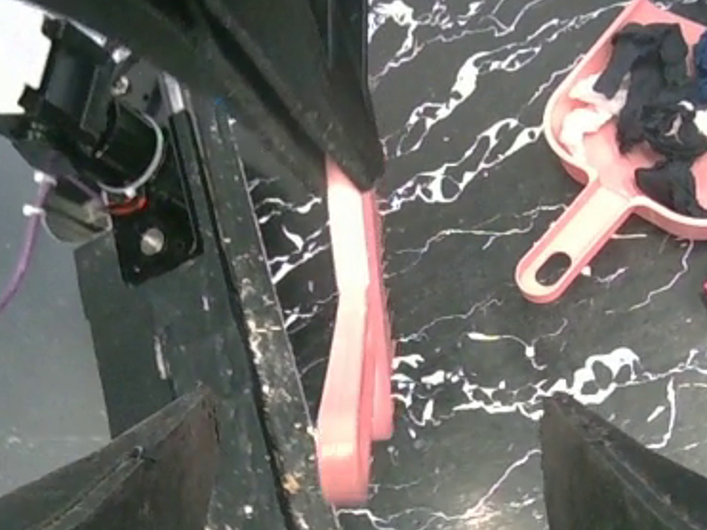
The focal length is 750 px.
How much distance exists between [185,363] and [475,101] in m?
0.271

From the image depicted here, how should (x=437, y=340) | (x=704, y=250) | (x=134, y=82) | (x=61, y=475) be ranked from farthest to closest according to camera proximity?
1. (x=134, y=82)
2. (x=437, y=340)
3. (x=704, y=250)
4. (x=61, y=475)

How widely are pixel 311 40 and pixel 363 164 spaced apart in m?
0.043

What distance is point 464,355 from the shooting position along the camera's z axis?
452 mm

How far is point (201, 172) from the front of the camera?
583 millimetres

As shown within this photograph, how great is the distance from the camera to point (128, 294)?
574 mm

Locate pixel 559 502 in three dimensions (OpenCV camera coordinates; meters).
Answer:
(0.036, 0.041, 0.126)

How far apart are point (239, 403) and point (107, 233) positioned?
189 millimetres

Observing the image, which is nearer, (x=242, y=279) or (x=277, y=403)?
(x=277, y=403)

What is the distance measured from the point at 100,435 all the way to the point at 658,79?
1.458 feet

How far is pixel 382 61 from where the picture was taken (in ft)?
1.770

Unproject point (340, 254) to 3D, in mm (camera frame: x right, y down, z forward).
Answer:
(-4, -3, 214)

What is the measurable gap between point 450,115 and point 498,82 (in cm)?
3.7

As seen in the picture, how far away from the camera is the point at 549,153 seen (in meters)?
0.467

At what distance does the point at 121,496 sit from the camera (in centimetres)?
9.4

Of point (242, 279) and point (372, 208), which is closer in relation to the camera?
point (372, 208)

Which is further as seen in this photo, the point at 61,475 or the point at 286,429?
the point at 286,429

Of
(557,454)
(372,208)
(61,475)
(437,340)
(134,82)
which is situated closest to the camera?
(61,475)

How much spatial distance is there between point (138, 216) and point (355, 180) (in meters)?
0.418

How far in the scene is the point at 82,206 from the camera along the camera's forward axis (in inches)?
24.31

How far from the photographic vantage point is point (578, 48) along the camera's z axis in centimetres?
48.1

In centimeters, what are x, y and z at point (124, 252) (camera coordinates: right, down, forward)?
(-17.6, -0.9, 58.4)

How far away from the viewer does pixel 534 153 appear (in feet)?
1.548
